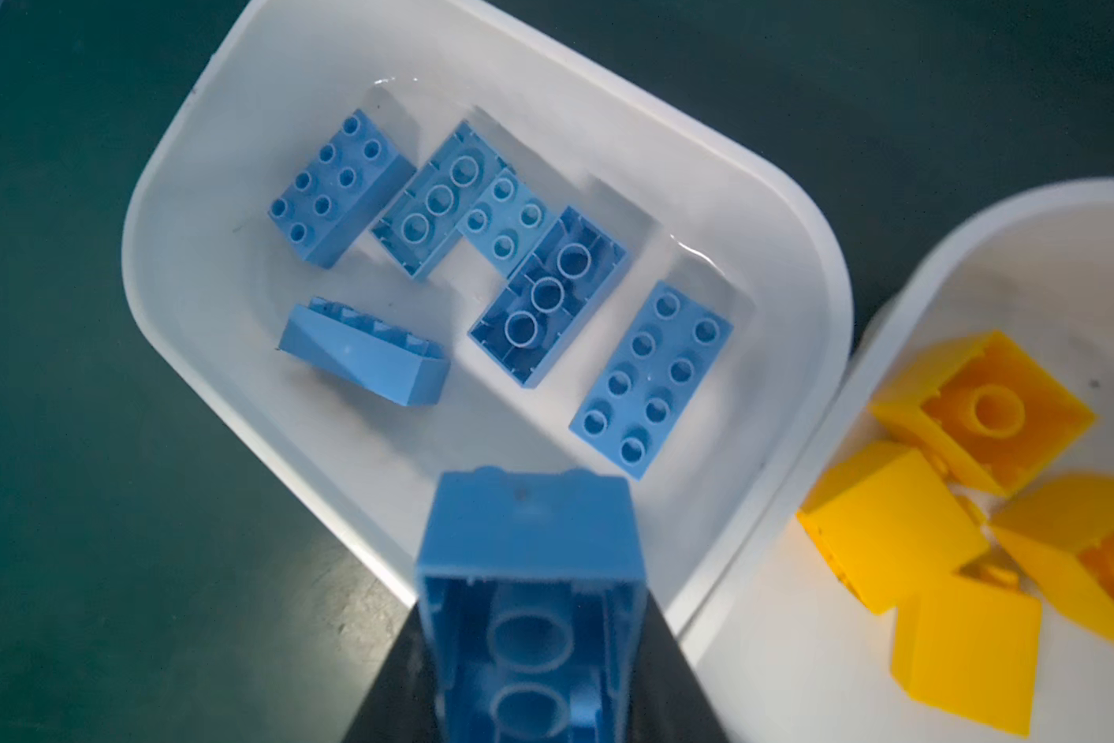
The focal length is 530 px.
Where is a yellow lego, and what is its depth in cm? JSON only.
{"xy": [973, 403], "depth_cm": 15.4}
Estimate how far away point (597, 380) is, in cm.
22.1
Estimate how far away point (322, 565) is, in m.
0.242
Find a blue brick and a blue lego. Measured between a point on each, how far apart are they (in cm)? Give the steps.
Blue brick: at (358, 169), depth: about 23.8 cm
Blue lego: at (505, 600), depth: about 7.2 cm
Gap across the image: about 12.1 cm
Depth gap = 23.8 - 7.2 = 16.6 cm
Straight-line distance = sqrt(gap across the image^2 + depth gap^2) = sqrt(12.1^2 + 16.6^2) = 20.5 cm
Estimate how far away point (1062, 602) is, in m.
0.161
